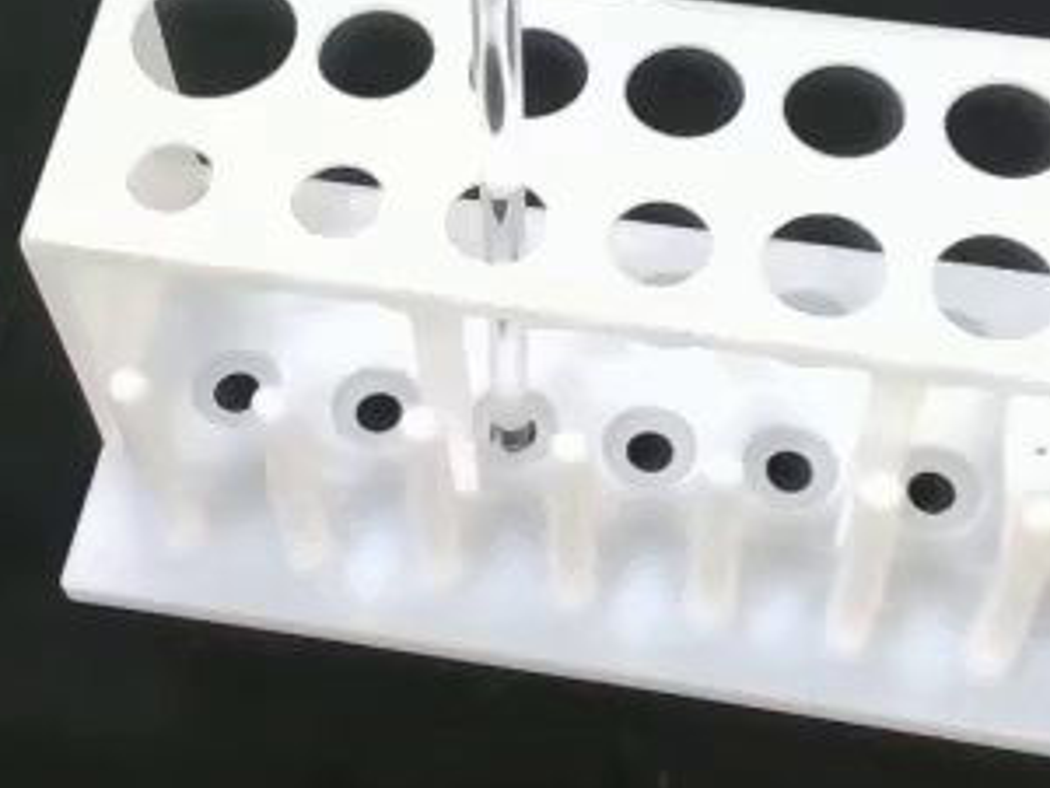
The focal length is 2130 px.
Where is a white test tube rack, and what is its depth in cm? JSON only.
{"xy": [701, 334], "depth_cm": 35.6}
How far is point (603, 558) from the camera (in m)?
0.422
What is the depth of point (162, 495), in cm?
40.7
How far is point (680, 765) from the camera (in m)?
0.406
